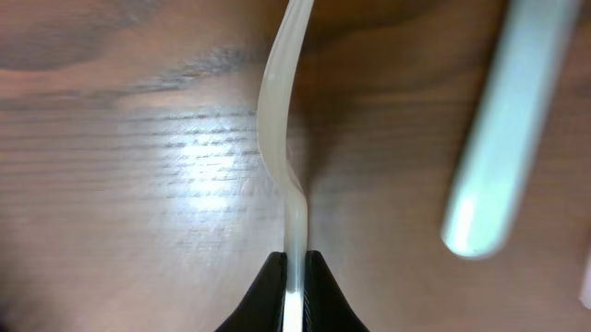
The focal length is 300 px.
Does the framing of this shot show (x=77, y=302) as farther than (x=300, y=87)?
Yes

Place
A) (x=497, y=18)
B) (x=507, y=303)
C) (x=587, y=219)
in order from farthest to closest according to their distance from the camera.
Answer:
(x=507, y=303)
(x=587, y=219)
(x=497, y=18)

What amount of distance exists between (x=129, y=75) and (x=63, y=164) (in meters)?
0.05

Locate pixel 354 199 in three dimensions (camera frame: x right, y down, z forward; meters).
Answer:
(0.024, 0.013, 0.116)

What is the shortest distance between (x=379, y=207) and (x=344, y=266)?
0.117ft

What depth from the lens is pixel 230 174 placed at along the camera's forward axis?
0.366ft

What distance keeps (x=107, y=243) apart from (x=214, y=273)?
0.05 m

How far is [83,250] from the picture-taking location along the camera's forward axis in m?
0.13

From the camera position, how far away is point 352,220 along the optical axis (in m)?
0.12

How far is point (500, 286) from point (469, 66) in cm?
10.8

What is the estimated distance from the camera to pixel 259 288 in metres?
0.07

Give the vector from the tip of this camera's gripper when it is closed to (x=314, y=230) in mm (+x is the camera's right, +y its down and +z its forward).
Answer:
(9, -8, 29)

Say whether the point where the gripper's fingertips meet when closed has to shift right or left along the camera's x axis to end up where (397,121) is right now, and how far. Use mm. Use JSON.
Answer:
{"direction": "right", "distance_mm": 35}

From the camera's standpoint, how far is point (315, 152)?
0.347 feet

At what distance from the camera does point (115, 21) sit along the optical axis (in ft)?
0.28

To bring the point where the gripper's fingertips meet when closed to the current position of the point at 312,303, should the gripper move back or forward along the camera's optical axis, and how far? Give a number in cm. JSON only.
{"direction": "back", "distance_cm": 2.7}

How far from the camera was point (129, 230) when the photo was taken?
12.7 cm

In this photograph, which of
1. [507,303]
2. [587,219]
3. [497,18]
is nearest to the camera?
[497,18]

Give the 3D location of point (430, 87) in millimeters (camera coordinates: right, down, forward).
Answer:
(43, -24, 93)

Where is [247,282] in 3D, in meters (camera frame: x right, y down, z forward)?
(-0.021, 0.056, 0.142)

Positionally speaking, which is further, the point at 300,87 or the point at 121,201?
the point at 121,201

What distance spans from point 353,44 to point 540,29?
0.05 m

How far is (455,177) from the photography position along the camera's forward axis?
0.358ft

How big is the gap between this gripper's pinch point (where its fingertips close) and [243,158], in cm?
4.3

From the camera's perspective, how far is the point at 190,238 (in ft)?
0.42

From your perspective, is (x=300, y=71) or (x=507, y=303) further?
(x=507, y=303)

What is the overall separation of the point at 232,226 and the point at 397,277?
0.258 feet
